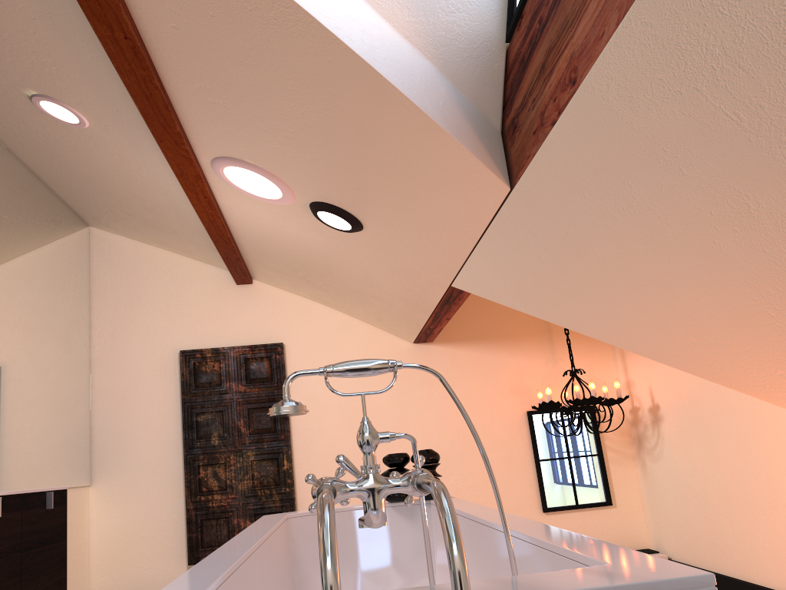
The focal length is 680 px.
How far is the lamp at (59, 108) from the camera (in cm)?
270.0
